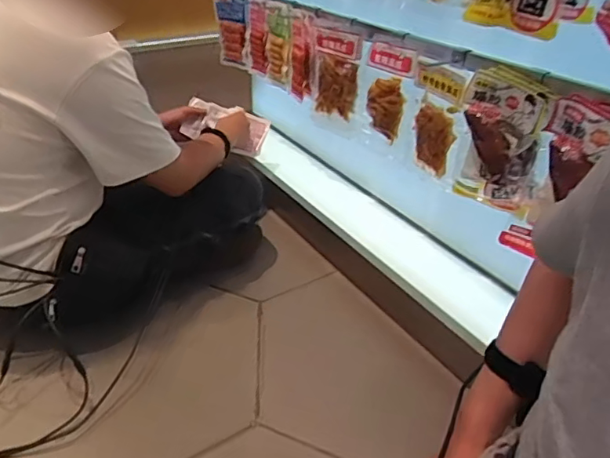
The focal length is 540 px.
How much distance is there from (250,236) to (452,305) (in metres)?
0.444

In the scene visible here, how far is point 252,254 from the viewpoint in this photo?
3.947 ft

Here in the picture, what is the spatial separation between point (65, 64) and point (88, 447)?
1.891ft

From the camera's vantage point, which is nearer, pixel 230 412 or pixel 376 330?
pixel 230 412

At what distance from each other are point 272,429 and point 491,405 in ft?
1.372

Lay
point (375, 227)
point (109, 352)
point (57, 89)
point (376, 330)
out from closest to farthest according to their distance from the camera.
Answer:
1. point (57, 89)
2. point (109, 352)
3. point (376, 330)
4. point (375, 227)

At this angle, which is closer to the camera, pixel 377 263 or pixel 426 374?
pixel 426 374

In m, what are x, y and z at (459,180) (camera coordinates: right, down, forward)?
(0.276, -0.086, 0.966)

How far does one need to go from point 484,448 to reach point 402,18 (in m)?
0.845

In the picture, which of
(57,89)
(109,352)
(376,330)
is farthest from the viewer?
(376,330)

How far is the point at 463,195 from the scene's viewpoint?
3.230ft

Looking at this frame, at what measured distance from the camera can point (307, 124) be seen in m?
1.440

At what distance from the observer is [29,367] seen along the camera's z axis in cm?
95.5

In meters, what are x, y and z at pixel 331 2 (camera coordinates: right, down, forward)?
(0.060, -0.514, 1.230)

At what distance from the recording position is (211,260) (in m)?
1.114

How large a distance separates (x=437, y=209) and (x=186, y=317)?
54.8 cm

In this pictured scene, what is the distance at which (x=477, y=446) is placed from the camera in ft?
1.760

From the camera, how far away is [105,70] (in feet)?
2.779

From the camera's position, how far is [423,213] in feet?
3.889

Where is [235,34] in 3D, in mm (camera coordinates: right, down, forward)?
(-206, -579, 1610)

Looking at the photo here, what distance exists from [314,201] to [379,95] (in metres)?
0.319

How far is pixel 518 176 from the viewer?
35.00 inches

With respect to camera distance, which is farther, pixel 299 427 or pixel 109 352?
pixel 109 352
